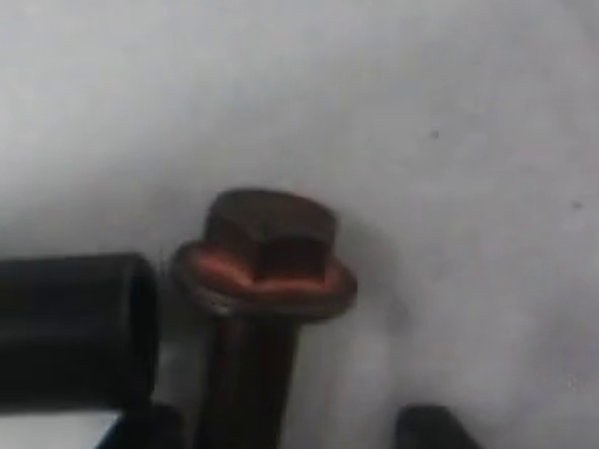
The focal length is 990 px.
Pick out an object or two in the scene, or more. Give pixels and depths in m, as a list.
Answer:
- copper bolt (248, 429): 0.119 m

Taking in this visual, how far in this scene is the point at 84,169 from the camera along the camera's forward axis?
0.121 metres

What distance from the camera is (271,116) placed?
11.9 cm

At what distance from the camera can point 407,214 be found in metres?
0.120

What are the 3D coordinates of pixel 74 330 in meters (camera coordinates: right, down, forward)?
(-0.025, 0.012, 0.112)

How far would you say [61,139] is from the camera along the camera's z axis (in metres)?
0.121

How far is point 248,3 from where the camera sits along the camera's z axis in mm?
116

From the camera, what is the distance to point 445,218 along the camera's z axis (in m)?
0.120

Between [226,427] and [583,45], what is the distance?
61 mm

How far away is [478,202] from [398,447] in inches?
1.20

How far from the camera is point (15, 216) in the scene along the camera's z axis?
0.404 ft

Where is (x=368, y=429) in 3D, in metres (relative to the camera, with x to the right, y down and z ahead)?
(0.009, 0.026, 0.127)

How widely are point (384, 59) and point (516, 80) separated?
0.051ft

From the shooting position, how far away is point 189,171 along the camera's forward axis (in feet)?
0.396
